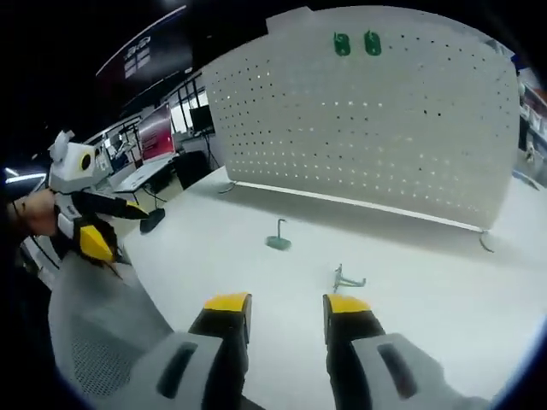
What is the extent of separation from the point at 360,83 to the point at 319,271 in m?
0.303

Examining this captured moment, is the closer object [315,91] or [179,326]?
[179,326]

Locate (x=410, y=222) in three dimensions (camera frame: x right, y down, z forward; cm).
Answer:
(24.3, 2.4, 28.6)

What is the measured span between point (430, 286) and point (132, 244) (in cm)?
65.7

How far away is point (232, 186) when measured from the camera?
20.94 inches

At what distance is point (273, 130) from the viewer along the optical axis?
0.363 m

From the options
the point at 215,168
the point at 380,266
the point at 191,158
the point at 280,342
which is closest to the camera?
the point at 280,342

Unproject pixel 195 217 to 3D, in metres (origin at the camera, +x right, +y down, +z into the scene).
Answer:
(-0.228, 0.019, 0.425)

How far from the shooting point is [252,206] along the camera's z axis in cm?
42.1

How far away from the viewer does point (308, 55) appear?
229 millimetres

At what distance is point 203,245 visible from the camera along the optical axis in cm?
33.1

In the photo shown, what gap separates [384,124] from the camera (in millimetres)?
241

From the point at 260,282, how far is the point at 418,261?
0.245 metres

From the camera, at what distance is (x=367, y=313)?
2.94 inches

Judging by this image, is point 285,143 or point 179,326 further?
point 285,143

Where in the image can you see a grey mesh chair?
[94,342]

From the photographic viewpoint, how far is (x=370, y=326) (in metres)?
0.062

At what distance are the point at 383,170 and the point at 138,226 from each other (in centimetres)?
68.2
